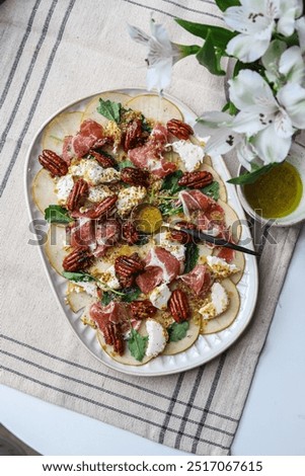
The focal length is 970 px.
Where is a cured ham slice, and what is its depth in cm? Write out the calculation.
Pixel: (153, 154)
Edges: (153, 173), (156, 125)
Apparent size = √((156 - 153)² + (173 - 125)²) = 48 px
True size ≈ 5.2 cm
Distance from the camera = focal length · true size / apparent size = 970 · 5.2 / 48 = 105.1 cm
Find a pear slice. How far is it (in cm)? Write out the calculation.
Pixel: (155, 107)
Edges: (129, 100), (182, 115)
Apparent size = √((182 - 129)² + (115 - 100)²) = 55 px
True size ≈ 6.0 cm
Distance from the camera = focal length · true size / apparent size = 970 · 6.0 / 55 = 105.8 cm
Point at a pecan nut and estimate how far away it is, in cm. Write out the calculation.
Pixel: (128, 268)
Edges: (122, 285), (134, 253)
Apparent size = √((134 - 122)² + (285 - 253)²) = 34 px
True size ≈ 3.5 cm
Distance from the camera = focal length · true size / apparent size = 970 · 3.5 / 34 = 99.9 cm
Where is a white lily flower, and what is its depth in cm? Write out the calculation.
Pixel: (157, 54)
Edges: (151, 19), (165, 87)
Apparent size = √((165 - 151)² + (87 - 19)²) = 69 px
True size ≈ 6.0 cm
Distance from the camera = focal length · true size / apparent size = 970 · 6.0 / 69 = 84.3 cm
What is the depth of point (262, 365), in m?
1.041
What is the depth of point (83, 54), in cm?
108.6
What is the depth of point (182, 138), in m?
1.041
